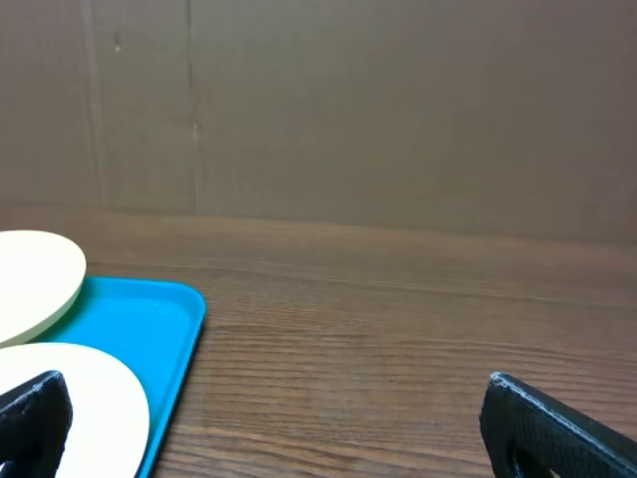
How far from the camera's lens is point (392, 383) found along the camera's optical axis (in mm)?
351

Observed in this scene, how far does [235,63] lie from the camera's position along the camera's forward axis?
54.2 cm

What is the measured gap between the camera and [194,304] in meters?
0.40

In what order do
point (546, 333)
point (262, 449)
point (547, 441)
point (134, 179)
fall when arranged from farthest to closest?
1. point (134, 179)
2. point (546, 333)
3. point (262, 449)
4. point (547, 441)

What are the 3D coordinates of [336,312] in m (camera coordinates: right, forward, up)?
(0.017, 0.431, -0.073)

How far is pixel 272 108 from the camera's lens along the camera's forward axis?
1.855ft

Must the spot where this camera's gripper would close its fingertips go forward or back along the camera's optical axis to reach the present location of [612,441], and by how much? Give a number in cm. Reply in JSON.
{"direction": "back", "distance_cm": 2.6}

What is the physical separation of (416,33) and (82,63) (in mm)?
431

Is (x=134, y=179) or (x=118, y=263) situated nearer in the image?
(x=118, y=263)

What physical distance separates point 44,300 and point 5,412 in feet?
1.24

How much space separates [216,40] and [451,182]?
0.36 metres

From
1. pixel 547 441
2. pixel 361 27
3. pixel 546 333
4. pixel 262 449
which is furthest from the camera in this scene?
pixel 361 27

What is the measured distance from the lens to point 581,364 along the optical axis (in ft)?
1.28

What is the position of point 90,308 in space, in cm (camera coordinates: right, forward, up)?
(-22.0, 39.5, -6.8)

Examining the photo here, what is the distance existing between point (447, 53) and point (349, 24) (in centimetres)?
12.4

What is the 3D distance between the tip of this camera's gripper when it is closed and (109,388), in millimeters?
253

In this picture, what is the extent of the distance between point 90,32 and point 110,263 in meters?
0.30

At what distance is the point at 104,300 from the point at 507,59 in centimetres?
53.3

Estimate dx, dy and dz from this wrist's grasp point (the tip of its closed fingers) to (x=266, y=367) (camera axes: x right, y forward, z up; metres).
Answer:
(-0.034, 0.258, -0.071)

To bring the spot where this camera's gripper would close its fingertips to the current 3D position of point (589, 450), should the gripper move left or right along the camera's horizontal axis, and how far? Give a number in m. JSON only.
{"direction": "right", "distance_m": 0.050}

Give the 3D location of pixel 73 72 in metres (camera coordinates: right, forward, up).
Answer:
(-0.331, 0.547, 0.226)

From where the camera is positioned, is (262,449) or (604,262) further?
(604,262)

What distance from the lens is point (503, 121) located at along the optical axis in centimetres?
56.8

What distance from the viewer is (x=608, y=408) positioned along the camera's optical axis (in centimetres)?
34.8

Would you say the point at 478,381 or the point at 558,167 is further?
the point at 558,167

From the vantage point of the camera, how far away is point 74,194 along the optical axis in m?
0.62

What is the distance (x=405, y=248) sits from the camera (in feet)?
1.87
